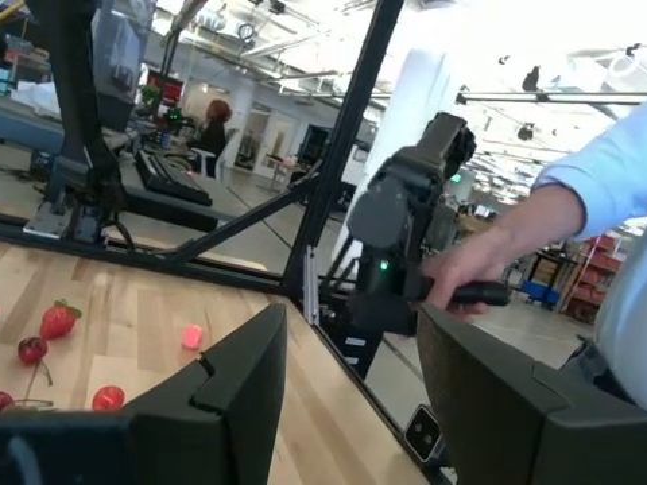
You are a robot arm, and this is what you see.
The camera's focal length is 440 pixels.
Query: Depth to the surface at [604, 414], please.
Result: 5.7 centimetres
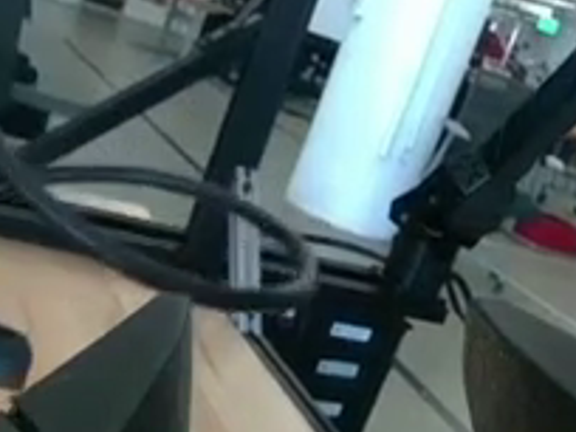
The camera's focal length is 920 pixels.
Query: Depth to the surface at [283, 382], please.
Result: 65.0 centimetres
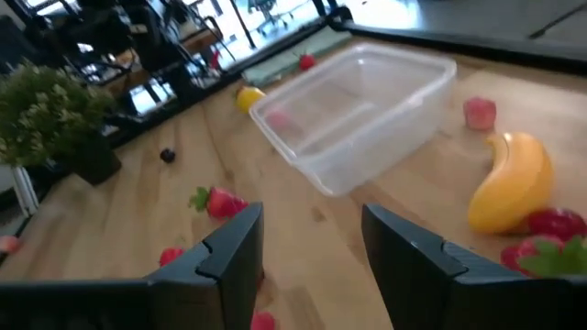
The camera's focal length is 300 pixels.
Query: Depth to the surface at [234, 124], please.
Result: 51.9 centimetres
